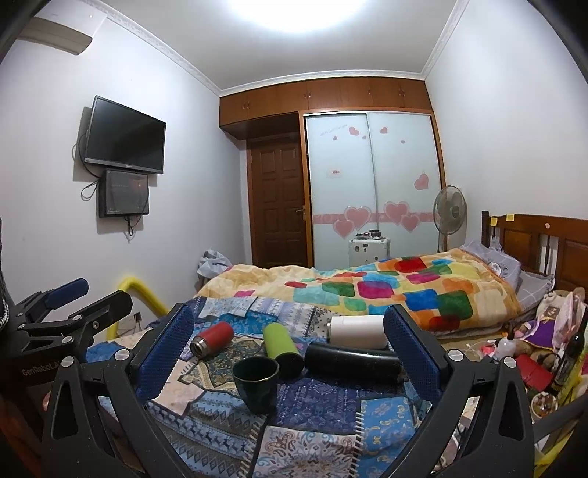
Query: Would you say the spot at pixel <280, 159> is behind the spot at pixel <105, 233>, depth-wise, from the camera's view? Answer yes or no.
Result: Yes
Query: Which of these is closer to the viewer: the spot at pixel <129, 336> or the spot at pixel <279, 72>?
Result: spot at pixel <129, 336>
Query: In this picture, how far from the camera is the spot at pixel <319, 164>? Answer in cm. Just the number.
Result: 232.3
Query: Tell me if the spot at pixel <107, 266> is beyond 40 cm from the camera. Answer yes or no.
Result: Yes
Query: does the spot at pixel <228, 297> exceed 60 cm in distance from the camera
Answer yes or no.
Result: Yes
